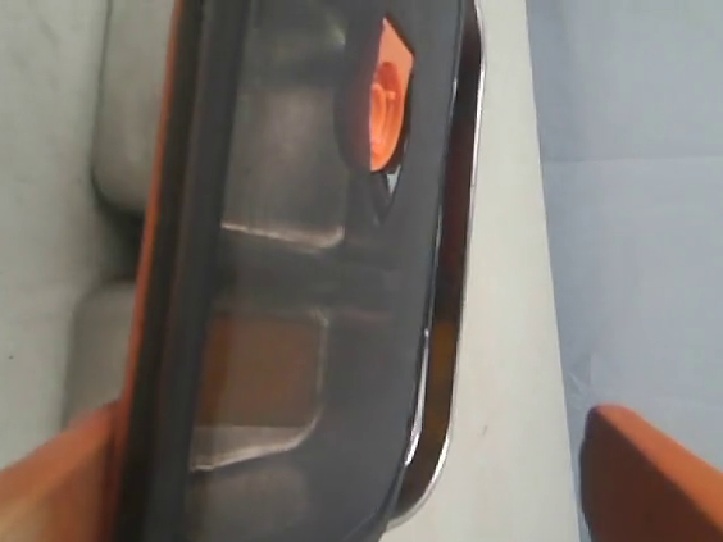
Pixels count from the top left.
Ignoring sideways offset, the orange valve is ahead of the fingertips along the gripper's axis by 4.1 inches.
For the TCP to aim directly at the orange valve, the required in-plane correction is 0.3 inches right and 2.6 inches up.
